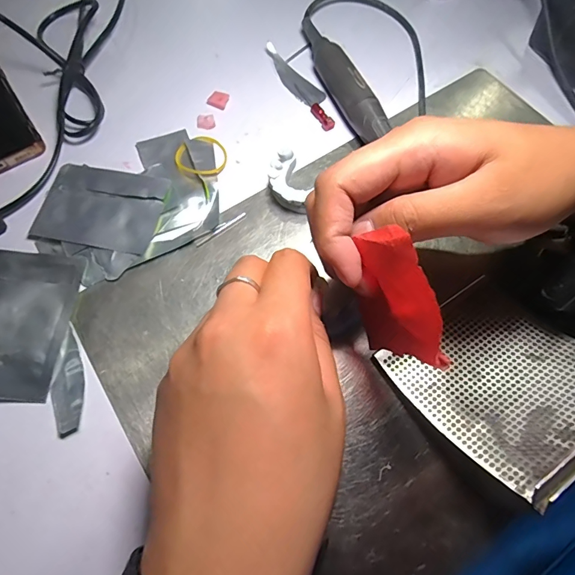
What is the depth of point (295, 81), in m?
0.346
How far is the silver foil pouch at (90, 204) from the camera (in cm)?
30.1
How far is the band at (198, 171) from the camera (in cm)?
32.1
